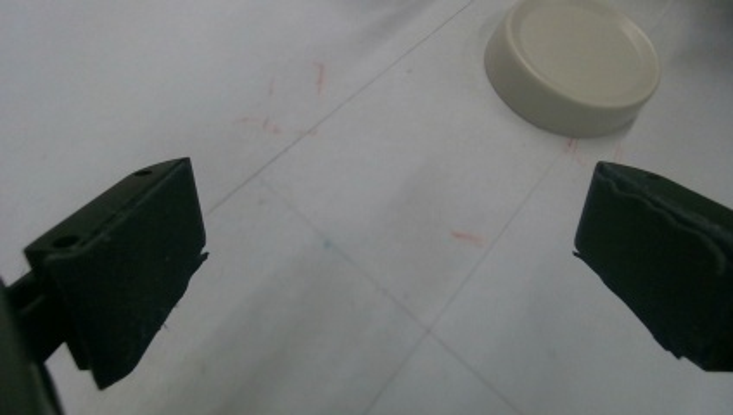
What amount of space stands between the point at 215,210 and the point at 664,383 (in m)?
0.185

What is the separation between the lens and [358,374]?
0.129 meters

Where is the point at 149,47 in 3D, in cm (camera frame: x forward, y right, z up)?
(17.8, -10.4, 7.7)

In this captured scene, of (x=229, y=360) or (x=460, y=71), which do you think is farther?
(x=460, y=71)

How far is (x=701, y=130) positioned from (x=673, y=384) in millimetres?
140

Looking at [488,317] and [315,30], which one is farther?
[315,30]

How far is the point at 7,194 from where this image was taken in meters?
0.140

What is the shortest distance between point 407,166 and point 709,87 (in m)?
0.196

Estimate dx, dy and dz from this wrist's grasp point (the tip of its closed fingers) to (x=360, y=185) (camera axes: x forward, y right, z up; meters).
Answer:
(0.053, -0.007, 0.005)

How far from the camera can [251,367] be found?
126 millimetres

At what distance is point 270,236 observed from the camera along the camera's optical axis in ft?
0.480

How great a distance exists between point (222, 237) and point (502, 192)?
120mm

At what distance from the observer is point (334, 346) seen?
0.132 metres

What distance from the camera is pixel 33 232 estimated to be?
0.445 ft

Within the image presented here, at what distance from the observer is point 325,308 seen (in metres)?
0.137

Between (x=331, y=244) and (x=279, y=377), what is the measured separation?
51 mm

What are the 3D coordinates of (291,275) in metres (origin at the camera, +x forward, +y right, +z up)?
(0.141, -0.028, -0.025)

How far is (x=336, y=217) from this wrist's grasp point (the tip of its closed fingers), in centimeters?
4.9

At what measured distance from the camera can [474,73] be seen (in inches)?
7.76

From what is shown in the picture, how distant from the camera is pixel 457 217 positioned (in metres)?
0.160

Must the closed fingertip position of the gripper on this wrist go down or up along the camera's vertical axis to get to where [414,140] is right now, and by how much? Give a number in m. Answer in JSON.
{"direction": "up", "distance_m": 0.026}

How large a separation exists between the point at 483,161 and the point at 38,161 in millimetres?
186

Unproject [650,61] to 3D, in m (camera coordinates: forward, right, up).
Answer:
(0.189, 0.144, 0.074)

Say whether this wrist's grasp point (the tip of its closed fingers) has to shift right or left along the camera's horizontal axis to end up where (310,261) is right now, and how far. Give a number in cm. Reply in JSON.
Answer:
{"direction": "left", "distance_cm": 2.6}
